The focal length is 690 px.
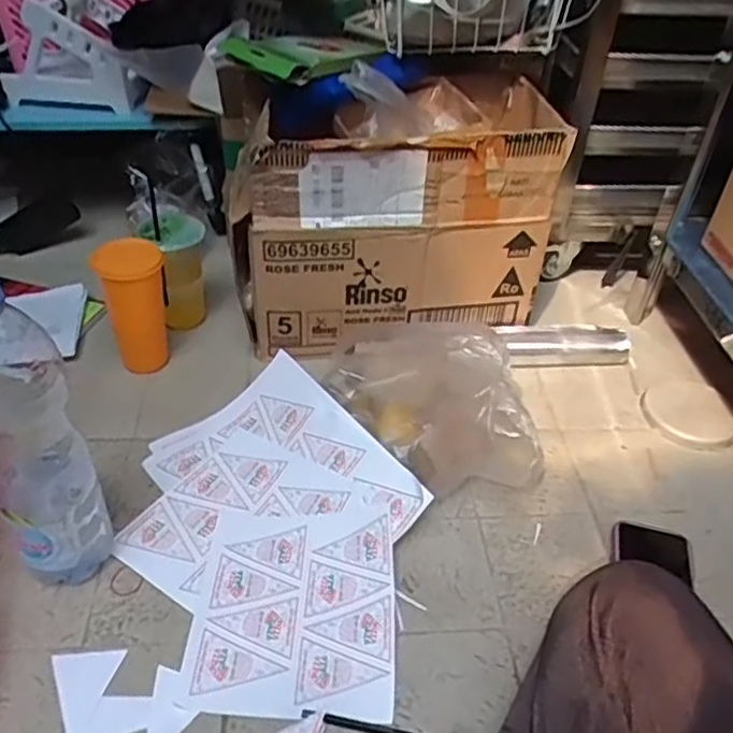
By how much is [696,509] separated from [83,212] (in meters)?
1.01

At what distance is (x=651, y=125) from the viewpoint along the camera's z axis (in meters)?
0.97

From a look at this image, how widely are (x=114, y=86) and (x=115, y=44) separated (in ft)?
0.20

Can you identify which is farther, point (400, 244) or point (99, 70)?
point (99, 70)

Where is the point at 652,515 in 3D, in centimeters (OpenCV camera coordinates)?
(32.2, 16.7, 78.2)

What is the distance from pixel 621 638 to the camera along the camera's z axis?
47.8 centimetres

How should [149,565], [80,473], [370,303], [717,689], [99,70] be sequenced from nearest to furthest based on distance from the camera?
[717,689], [80,473], [149,565], [370,303], [99,70]

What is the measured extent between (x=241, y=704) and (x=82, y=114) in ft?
2.92

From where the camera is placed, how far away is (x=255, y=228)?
83.9 centimetres

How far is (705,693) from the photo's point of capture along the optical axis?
453 millimetres

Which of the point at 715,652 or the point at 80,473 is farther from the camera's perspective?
the point at 80,473

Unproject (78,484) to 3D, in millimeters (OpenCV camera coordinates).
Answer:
(-261, 107, 631)

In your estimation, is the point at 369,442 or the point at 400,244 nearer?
the point at 369,442

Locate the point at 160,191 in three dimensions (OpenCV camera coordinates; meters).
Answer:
(-0.320, -0.272, 1.082)

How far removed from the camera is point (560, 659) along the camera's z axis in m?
0.50

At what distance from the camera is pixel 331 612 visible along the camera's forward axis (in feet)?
2.22

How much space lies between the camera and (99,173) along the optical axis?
3.598 feet

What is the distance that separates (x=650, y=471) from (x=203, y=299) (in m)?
0.64

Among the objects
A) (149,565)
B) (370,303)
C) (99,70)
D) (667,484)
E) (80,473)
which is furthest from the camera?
(99,70)

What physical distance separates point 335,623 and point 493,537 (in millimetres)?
198

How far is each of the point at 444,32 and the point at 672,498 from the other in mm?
618

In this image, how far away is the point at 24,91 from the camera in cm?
106.9

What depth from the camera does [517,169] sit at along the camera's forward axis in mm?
812
